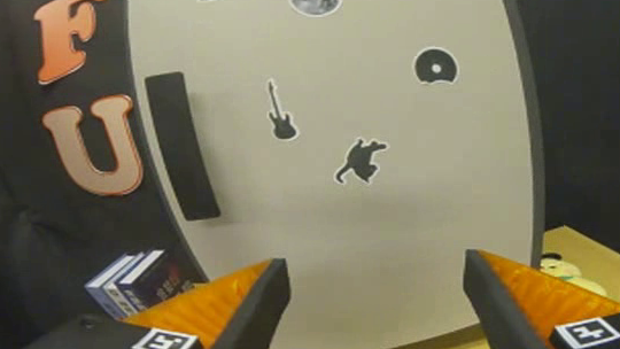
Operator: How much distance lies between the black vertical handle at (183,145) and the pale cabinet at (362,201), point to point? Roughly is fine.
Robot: 18cm
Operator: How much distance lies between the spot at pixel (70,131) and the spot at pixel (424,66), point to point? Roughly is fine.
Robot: 85cm
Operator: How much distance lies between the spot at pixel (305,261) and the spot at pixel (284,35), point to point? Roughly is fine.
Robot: 26cm
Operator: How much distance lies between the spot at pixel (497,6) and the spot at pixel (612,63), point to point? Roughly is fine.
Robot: 91cm
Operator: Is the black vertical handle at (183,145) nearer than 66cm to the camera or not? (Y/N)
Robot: Y
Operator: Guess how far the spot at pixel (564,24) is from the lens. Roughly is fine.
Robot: 83cm
